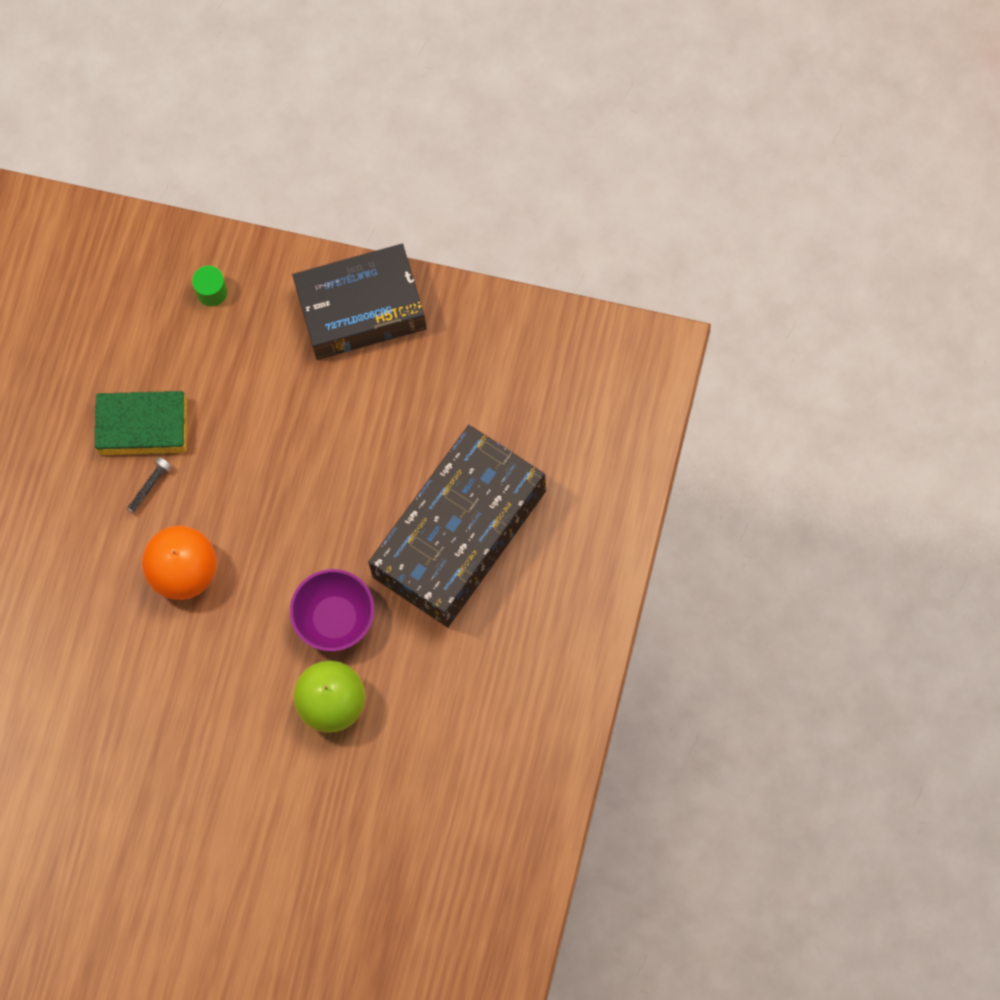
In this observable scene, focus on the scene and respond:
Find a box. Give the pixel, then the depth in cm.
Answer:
(359, 301), 311.6 cm

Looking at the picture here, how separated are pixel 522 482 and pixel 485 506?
4.4cm

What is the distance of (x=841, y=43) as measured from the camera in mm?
4210

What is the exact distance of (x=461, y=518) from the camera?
3.025 metres

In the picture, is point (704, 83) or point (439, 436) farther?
point (704, 83)

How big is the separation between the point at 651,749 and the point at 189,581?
1062 mm

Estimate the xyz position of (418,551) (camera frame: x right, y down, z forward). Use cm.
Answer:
(-8.1, 5.1, 301.6)

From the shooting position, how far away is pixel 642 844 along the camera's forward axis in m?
3.888

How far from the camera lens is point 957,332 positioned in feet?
13.377

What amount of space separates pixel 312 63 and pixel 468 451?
4.371 ft

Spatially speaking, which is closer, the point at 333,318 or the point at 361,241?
the point at 333,318

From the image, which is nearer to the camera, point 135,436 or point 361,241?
point 135,436

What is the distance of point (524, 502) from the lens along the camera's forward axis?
302.9 centimetres

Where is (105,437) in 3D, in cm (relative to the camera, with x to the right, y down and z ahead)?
(-40.2, -6.4, 310.1)

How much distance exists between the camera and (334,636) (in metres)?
3.052

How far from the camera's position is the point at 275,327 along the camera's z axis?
3157 mm

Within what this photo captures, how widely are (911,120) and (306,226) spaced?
0.841 m

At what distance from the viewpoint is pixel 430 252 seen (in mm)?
4142
